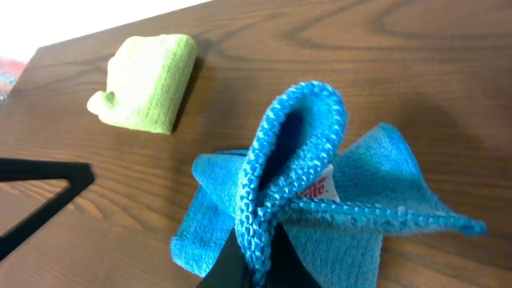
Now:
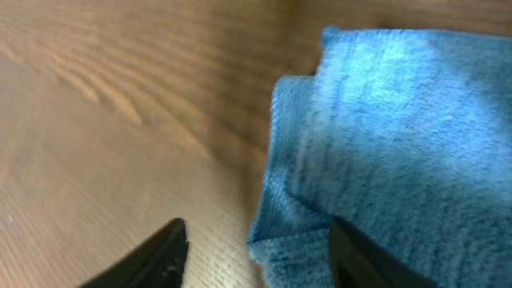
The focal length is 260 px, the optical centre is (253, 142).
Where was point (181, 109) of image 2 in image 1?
[124, 204]
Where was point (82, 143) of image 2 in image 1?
[64, 239]
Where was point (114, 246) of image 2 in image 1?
out of view
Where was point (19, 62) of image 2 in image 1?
[17, 194]
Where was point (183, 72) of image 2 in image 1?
[125, 182]
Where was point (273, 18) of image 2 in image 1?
[167, 147]
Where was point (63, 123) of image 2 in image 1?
[50, 229]
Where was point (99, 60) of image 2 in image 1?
hidden
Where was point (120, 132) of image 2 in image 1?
[89, 226]
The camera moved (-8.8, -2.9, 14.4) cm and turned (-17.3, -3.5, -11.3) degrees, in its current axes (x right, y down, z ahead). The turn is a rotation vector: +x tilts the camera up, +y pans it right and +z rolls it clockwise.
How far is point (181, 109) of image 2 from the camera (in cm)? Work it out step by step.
Match in image 1: (124, 204)
Lens distortion: small
Without the rotation = (124, 204) rotated by (17.3, 3.5, 11.3) degrees = (143, 100)
Shift in x = 143 - 181 = -38 px
Pixels from centre = 143 - 253 = -110 px
Depth = (focal length * move right - pixels from centre * move ahead) / shift = (260 * (-8.8) - (-110) * 14.4) / (-38) = (-2288 - (-1584)) / (-38) = -704 / (-38) = 18.5 cm
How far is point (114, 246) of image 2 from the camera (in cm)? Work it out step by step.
Match in image 1: out of view, so can't triangulate
Depth: about 17.9 cm
